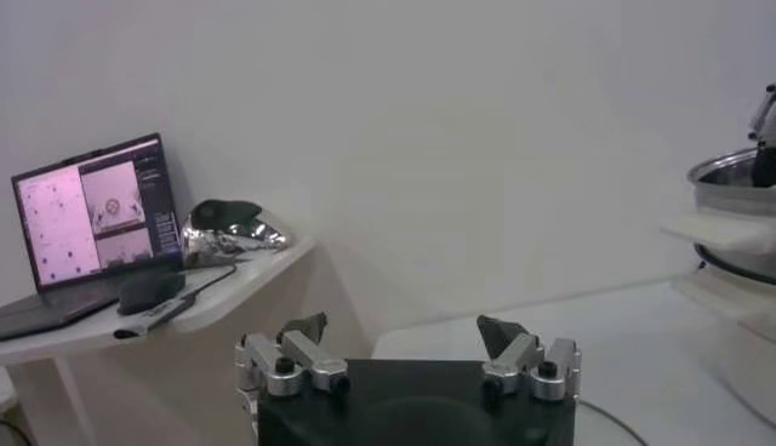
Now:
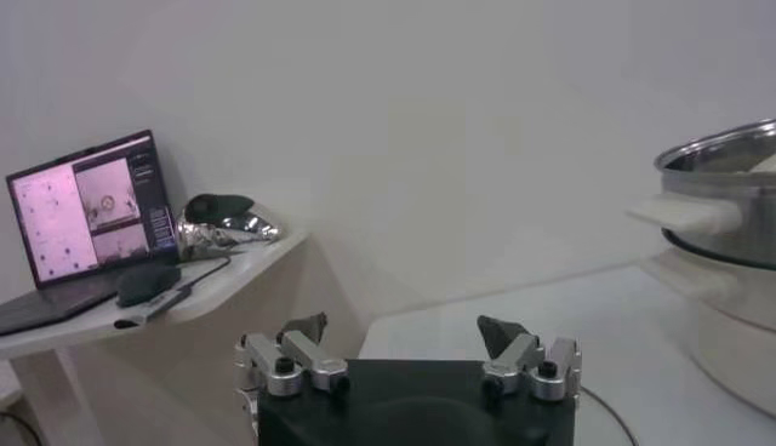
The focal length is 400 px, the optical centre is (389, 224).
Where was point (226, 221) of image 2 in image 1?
[232, 227]
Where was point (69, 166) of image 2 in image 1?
[76, 168]
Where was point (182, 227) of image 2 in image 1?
[187, 232]
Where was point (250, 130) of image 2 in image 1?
[260, 135]
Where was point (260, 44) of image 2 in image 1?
[272, 48]
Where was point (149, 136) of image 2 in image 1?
[157, 139]
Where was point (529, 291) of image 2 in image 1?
[543, 307]
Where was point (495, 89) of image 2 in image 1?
[512, 98]
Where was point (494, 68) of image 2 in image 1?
[511, 77]
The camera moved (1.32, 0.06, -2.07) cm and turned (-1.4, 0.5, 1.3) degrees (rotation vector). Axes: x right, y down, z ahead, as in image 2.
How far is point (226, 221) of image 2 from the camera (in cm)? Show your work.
In image 1: (232, 227)
Lens distortion: small
Corrected for the turn = (232, 227) rotated by (1.4, -0.5, -1.3) degrees = (228, 221)
Parallax in x = 228 − 226 = 2 px, too small to triangulate
Depth by eye ≈ 70.7 cm
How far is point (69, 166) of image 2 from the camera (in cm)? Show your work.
In image 1: (76, 168)
Lens distortion: small
Corrected for the turn = (76, 168) rotated by (1.4, -0.5, -1.3) degrees = (68, 165)
Parallax in x = 68 − 69 = -1 px, too small to triangulate
Depth by eye ≈ 79.2 cm
